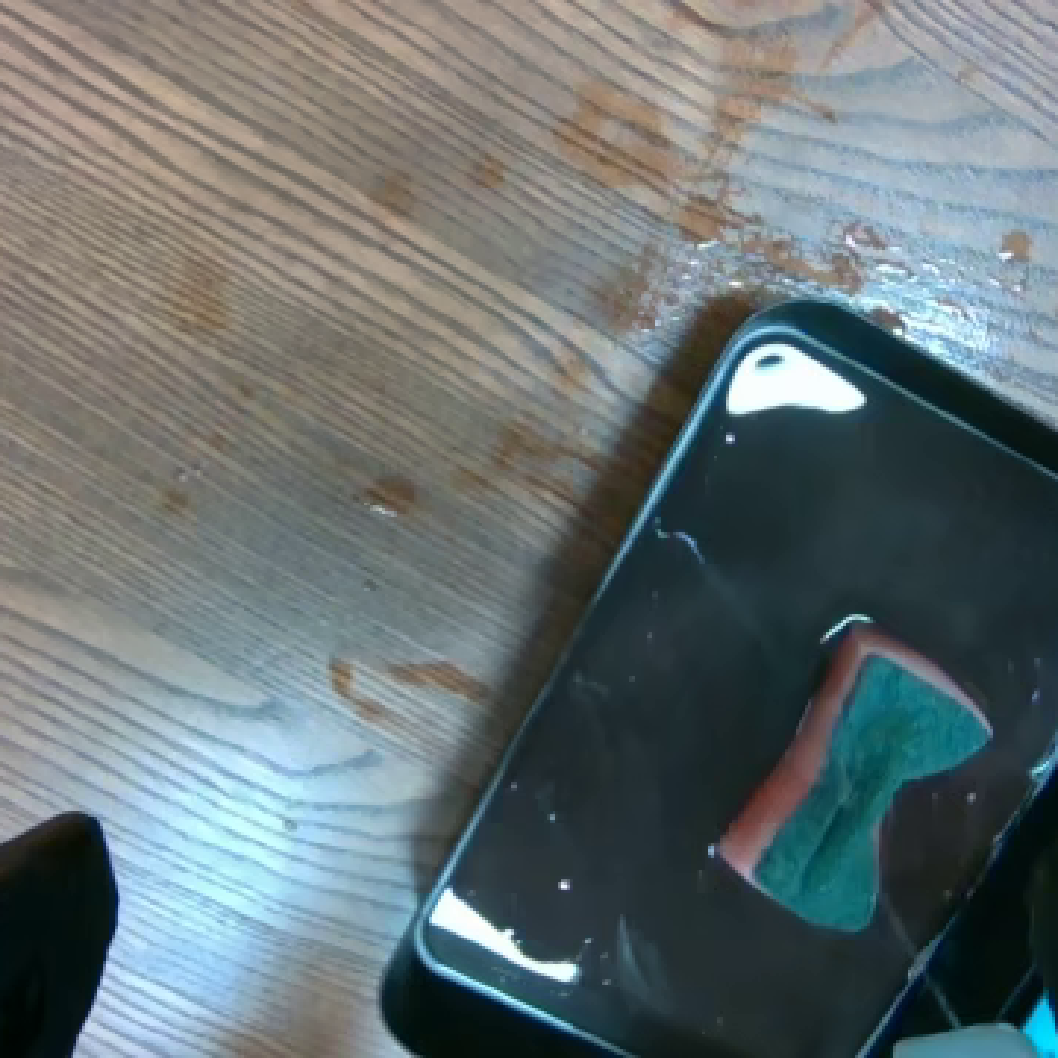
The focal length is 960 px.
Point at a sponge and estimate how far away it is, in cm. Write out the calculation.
Location: (897, 724)
Opposite edges: (776, 901), (930, 665)
Size in the image = sqrt((930 - 776)^2 + (901 - 665)^2) = 282 px
True size: about 10.1 cm
Distance from the camera = focal length * true size / size in the image = 960 * 10.1 / 282 = 34.4 cm
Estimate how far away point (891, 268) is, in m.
0.303
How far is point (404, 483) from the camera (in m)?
0.312
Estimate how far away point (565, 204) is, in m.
0.296
